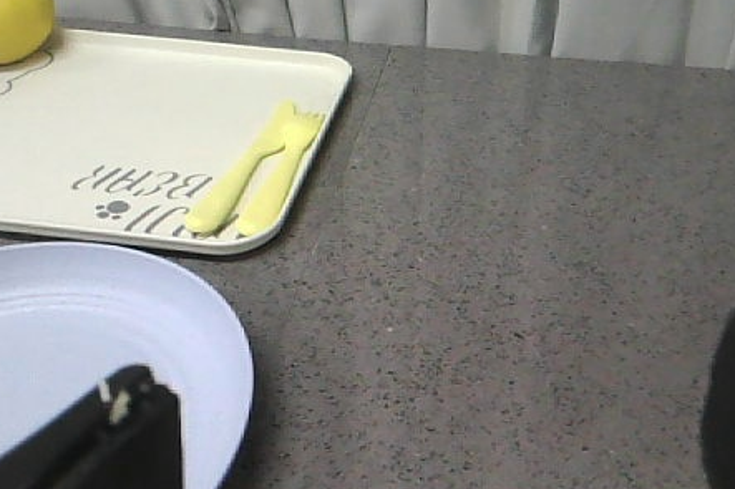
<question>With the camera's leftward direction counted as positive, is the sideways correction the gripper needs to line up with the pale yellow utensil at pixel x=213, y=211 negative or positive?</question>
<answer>positive</answer>
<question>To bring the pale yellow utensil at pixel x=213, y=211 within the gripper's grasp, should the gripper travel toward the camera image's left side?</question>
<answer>yes</answer>
